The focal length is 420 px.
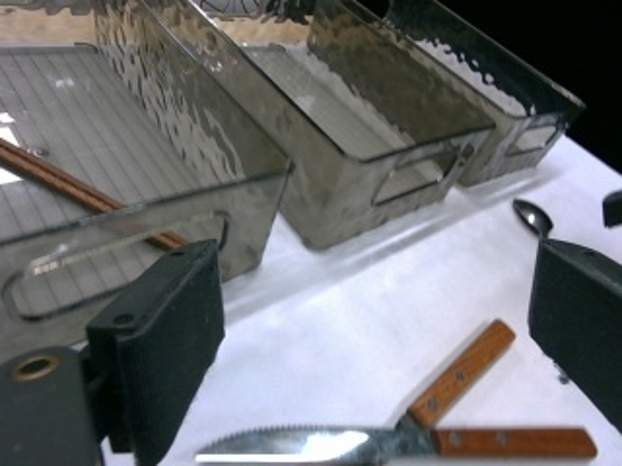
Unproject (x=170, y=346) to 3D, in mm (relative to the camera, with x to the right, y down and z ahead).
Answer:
(-24, 20, 76)

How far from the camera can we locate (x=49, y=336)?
0.571ft

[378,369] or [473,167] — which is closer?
[378,369]

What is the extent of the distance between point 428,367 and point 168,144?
22.2cm

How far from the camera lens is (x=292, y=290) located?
0.803ft

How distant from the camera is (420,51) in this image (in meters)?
0.350

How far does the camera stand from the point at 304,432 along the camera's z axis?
0.614ft

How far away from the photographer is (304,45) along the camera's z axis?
461 millimetres

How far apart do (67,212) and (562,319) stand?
0.791 feet

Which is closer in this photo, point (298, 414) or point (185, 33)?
point (298, 414)

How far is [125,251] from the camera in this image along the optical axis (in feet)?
0.757

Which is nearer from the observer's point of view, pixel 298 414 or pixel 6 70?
pixel 298 414

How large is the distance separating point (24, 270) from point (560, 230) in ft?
1.301

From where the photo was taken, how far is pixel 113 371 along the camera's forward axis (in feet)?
0.220

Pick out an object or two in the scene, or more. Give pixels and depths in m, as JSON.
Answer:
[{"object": "knife", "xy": [399, 443], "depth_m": 0.189}]

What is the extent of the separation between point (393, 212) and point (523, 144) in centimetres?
16.7

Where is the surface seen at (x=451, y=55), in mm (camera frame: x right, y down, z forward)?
(171, -216, 497)

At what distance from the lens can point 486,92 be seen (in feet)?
1.557
